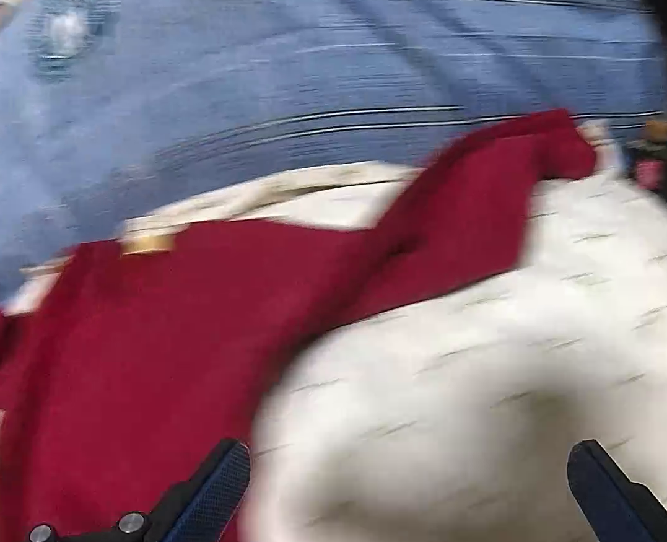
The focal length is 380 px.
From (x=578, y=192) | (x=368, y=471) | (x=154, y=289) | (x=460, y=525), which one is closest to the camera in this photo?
(x=460, y=525)

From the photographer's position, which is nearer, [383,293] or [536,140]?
[383,293]

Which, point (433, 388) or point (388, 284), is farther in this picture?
point (388, 284)

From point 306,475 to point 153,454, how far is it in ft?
0.322

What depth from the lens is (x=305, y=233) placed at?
300 millimetres

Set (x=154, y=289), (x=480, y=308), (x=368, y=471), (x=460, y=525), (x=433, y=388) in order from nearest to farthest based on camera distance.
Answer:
(x=460, y=525), (x=368, y=471), (x=433, y=388), (x=480, y=308), (x=154, y=289)

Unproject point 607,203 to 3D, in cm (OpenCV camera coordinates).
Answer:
(21.6, -6.3, 24.4)

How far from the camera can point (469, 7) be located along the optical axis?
0.276 meters

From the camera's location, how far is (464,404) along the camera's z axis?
16.6 cm

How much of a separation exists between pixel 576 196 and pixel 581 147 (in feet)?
0.220

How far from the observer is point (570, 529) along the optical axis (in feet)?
0.347

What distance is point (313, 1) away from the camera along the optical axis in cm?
29.5

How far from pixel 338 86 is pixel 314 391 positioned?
10.61 inches

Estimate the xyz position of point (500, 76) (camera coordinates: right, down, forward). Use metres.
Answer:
(0.144, -0.188, 0.296)

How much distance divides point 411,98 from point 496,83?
0.082 m

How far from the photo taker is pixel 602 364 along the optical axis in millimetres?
156

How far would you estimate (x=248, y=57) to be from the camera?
0.324 m

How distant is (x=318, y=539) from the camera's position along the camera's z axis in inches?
5.39

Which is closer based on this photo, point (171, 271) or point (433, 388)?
point (433, 388)

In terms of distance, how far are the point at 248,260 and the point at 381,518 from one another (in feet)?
0.680

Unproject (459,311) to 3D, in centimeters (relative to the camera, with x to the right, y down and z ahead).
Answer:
(7.3, 2.3, 21.0)

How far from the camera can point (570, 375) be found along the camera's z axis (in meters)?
0.158

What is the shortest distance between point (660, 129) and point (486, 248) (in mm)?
263
